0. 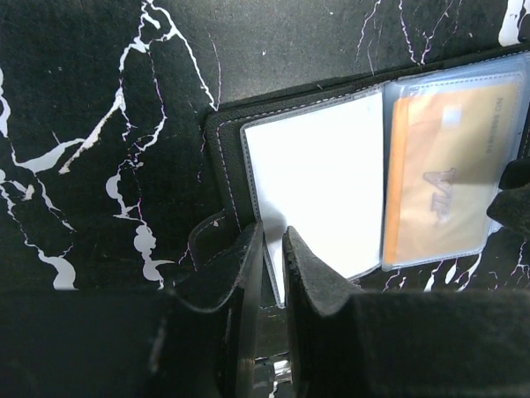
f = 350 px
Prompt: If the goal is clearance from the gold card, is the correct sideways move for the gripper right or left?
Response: left

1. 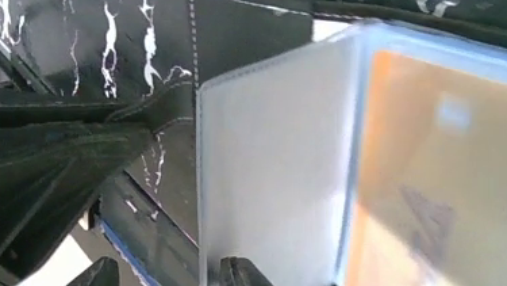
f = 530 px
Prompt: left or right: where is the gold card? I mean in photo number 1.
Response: right

